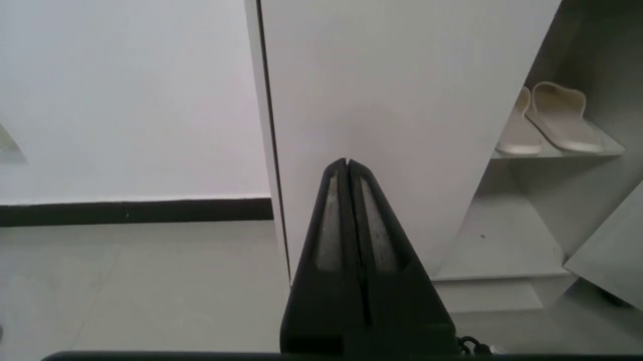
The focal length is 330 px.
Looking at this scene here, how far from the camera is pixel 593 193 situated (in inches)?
21.46

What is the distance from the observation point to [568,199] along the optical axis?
60.3 cm

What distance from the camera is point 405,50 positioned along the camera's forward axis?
0.285m

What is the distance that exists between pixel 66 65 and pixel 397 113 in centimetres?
60.4

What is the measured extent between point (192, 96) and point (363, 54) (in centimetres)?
45.3

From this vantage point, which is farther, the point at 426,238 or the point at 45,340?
the point at 45,340

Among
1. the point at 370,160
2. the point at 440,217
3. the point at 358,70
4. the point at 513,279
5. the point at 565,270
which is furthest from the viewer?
the point at 513,279

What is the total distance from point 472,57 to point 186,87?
51.1cm

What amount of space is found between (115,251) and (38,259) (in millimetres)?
177

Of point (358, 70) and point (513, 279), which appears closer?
point (358, 70)

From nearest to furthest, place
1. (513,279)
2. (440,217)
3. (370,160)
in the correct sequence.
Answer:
1. (370,160)
2. (440,217)
3. (513,279)

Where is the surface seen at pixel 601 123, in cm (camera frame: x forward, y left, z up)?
(52.7, -45.1, 9.8)

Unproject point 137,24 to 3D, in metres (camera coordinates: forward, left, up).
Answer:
(0.541, 0.302, 0.264)

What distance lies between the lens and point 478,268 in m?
0.596

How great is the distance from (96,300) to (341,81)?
0.736 meters

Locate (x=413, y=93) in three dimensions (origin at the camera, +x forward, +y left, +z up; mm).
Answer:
(315, -88, 87)

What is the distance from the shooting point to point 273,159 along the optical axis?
34.8 centimetres

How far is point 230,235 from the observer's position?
2.747ft

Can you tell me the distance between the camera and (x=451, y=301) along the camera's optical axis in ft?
2.267

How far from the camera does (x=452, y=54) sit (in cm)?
29.1

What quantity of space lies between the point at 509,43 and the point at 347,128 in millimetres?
163

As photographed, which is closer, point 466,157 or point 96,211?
point 466,157

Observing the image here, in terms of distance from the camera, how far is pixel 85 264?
2.548 feet
